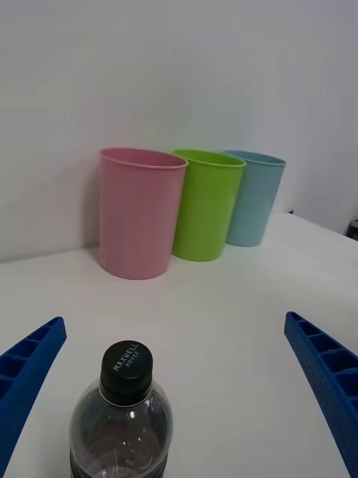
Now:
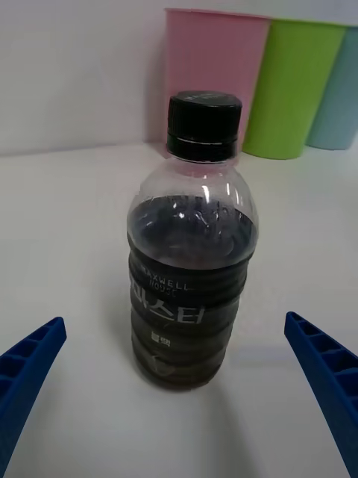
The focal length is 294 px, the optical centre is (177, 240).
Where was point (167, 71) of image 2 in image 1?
[102, 199]
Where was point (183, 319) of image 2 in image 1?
out of view
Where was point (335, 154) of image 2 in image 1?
[250, 252]
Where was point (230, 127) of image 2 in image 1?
[145, 381]
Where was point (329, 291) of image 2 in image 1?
[244, 415]
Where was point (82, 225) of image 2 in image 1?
hidden
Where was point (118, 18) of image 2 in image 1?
[57, 153]
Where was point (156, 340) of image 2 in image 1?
out of view
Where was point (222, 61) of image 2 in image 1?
[149, 198]
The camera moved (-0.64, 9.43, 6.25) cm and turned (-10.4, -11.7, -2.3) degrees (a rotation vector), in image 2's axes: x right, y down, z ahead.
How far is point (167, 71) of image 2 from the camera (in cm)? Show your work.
Same point in image 1: (102, 199)
Lens distortion: small
With the camera's turn undone = (102, 199) rotated by (10.4, 11.7, 2.3) degrees = (165, 143)
Parallax in y = 143 - 71 = 72 px
Pixels from centre = 143 - 240 = -97 px
Depth = (focal length × move down - pixels from centre × move ahead) / parallax = (294 × 9.43 - (-97) × 6.25) / 72 = (2772.42 - (-606.25)) / 72 = 3378.67 / 72 = 46.9 cm
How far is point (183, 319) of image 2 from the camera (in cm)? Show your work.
Same point in image 1: out of view, so can't triangulate
Estimated depth ≈ 15.5 cm
